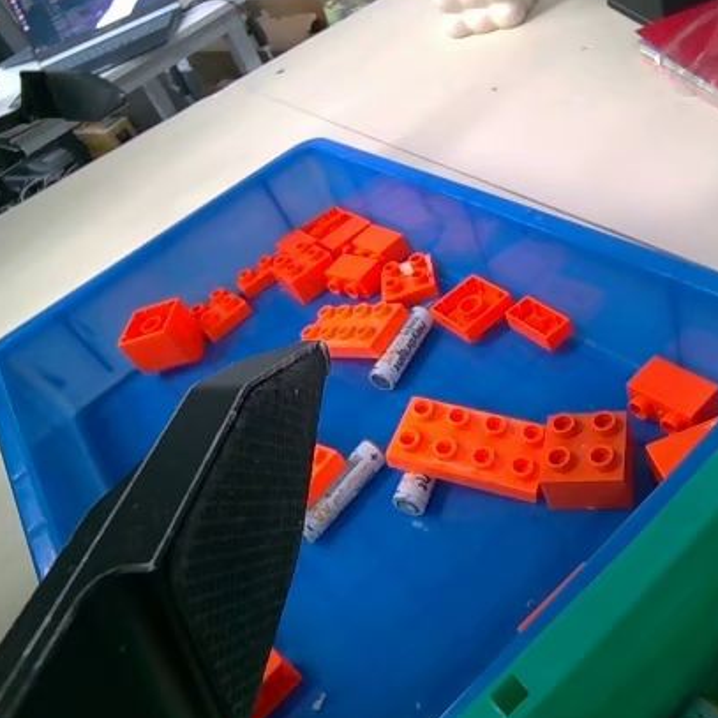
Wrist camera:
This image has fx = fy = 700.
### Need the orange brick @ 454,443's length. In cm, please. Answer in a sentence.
Taking its longest dimension, the orange brick @ 454,443 measures about 5.7 cm.

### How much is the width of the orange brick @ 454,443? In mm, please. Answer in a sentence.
Side to side, the width of the orange brick @ 454,443 is about 29 mm.

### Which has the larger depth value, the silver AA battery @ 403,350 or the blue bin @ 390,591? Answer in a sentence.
Of the silver AA battery @ 403,350 and the blue bin @ 390,591, the more distant from the viewpoint is the silver AA battery.

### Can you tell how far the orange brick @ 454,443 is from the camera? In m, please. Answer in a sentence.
Relative to the camera, the orange brick @ 454,443 sits at a depth of 0.268 m.

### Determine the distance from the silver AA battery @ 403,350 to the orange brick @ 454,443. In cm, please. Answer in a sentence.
distance from the silver AA battery @ 403,350 to the orange brick @ 454,443 is roughly 8.0 cm

